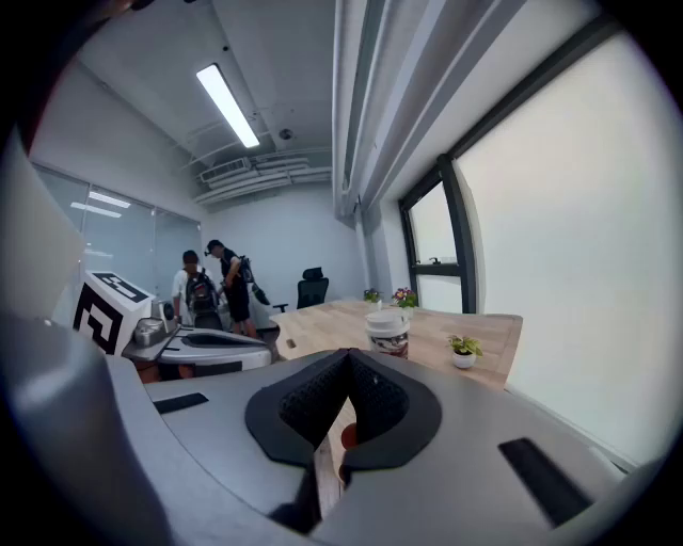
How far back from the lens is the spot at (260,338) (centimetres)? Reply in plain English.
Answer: The spot at (260,338) is at a depth of 256.0 centimetres.
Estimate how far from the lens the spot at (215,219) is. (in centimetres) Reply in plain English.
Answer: Along the camera's viewing axis, the spot at (215,219) is 272.6 centimetres out.
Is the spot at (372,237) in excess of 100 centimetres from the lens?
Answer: Yes.
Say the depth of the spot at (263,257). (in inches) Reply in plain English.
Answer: The spot at (263,257) has a depth from the camera of 111.6 inches.
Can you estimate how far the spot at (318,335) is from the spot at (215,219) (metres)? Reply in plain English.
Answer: As the crow flies, the spot at (215,219) to the spot at (318,335) is 3.606 metres.
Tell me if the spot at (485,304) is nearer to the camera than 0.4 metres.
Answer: No.
